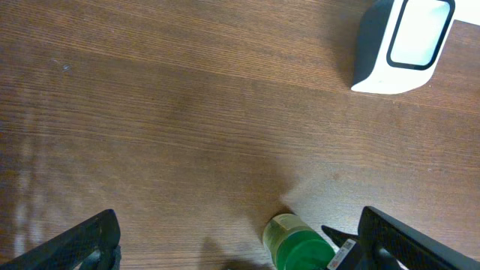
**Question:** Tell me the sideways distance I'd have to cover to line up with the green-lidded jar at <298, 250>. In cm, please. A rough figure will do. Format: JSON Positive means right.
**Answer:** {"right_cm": 6}

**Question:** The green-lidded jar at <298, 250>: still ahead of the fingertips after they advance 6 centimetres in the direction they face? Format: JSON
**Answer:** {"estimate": true}

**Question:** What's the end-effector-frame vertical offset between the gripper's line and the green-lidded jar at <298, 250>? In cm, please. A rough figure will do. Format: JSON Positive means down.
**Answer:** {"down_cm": 16}

